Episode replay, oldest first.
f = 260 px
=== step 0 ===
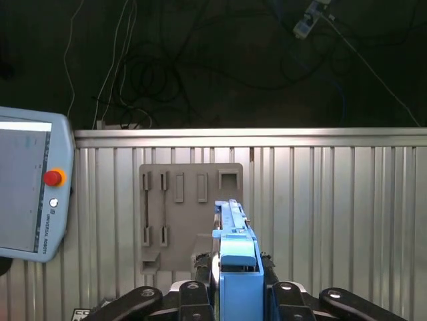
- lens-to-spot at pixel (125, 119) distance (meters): 1.40
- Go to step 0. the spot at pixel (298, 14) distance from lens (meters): 1.31
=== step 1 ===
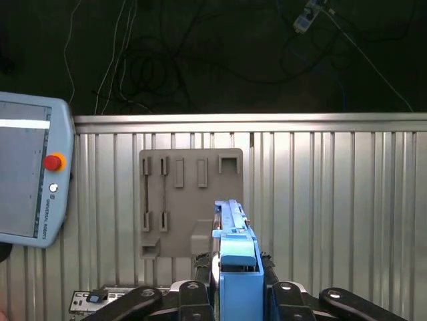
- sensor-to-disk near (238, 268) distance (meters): 0.13
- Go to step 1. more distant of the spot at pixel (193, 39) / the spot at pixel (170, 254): spot at pixel (193, 39)
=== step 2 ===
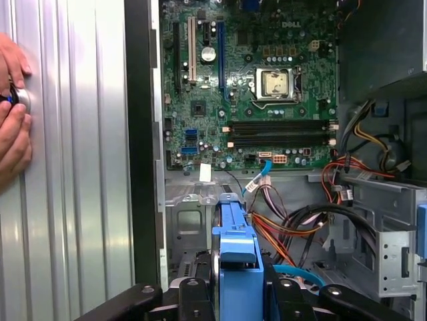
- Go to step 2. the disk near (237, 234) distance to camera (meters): 0.15
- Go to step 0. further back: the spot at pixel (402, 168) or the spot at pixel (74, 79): spot at pixel (74, 79)
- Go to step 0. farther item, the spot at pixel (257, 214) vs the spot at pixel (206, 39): spot at pixel (206, 39)
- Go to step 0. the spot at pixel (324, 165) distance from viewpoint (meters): 0.52
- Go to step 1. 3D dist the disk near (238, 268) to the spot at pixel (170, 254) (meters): 0.43
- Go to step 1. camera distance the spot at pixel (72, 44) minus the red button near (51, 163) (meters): 0.92
